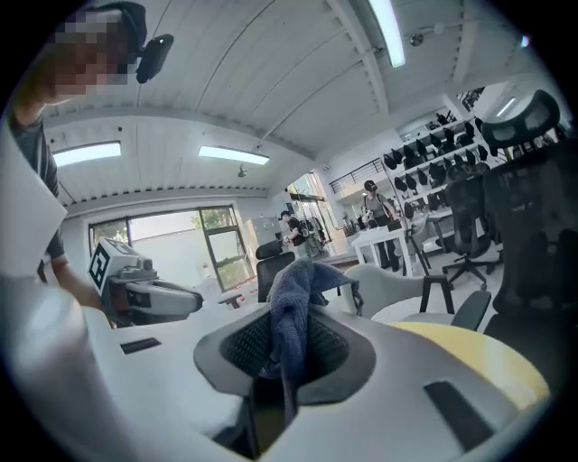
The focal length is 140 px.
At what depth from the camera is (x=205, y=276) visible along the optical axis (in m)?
2.332

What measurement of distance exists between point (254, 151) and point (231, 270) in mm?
2859

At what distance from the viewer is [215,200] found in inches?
126.79

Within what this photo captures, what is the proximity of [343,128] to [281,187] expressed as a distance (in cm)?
232.9

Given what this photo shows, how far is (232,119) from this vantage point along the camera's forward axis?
154.1 centimetres

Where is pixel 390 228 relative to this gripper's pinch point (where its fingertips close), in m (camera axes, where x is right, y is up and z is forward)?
(1.069, 0.114, 1.145)

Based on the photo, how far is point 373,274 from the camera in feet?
2.090

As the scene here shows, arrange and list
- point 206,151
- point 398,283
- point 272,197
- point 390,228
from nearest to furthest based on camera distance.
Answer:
point 398,283, point 390,228, point 206,151, point 272,197

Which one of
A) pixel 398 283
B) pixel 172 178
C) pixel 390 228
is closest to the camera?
pixel 398 283

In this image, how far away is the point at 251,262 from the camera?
359.4 cm

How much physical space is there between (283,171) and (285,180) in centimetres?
26.3

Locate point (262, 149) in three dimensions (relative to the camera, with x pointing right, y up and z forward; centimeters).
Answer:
(-55.0, 169.7, 242.9)

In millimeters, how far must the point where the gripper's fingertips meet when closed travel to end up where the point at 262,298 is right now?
1446

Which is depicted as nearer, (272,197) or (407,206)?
(407,206)

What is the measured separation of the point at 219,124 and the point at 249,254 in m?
2.997

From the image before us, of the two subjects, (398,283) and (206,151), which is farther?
(206,151)

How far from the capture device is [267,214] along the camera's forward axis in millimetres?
4278

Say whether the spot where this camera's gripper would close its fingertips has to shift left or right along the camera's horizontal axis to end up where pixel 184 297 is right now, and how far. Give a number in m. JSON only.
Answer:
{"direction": "left", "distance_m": 0.128}

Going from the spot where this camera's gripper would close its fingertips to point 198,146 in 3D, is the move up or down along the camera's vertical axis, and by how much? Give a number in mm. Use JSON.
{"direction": "up", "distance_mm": 1474}

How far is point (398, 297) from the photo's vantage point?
58.2 centimetres

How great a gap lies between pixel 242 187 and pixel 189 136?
220.5cm

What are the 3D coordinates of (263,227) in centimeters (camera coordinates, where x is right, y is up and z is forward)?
(-67.7, 16.8, 340.4)

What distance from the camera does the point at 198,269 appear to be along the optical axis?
2.324 metres

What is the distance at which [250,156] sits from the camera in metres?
2.013

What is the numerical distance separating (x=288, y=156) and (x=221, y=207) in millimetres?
2236

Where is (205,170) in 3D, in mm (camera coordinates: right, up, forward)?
(-1728, 1302, 2383)

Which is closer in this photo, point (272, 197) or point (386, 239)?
point (386, 239)
